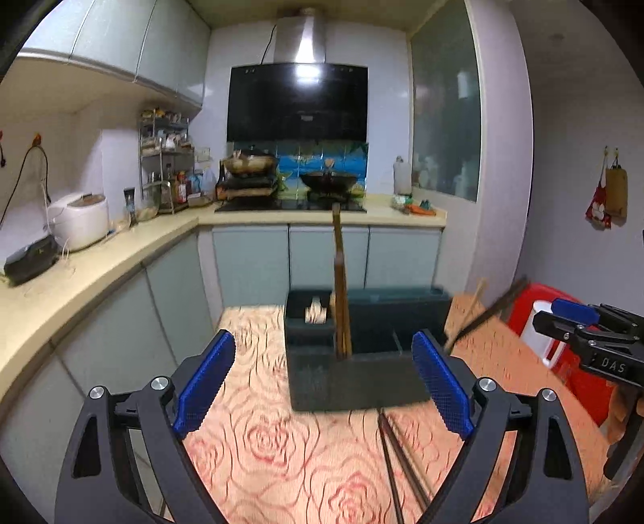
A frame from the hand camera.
Question: Which is the far one, pixel (336, 299) or pixel (407, 186)? Tell me briefly.
Answer: I'd go with pixel (407, 186).

Question: What's the range from the camera to pixel (425, 318)? Tell me briefly.
Answer: Around 295 mm.

Question: Depth to pixel (473, 81), please. Tell me briefly.
Answer: About 673 mm from the camera.

Question: how far is it pixel (114, 192) to pixel (425, 318)
Tell me briefly.
Answer: Roughly 1266 mm in a straight line.

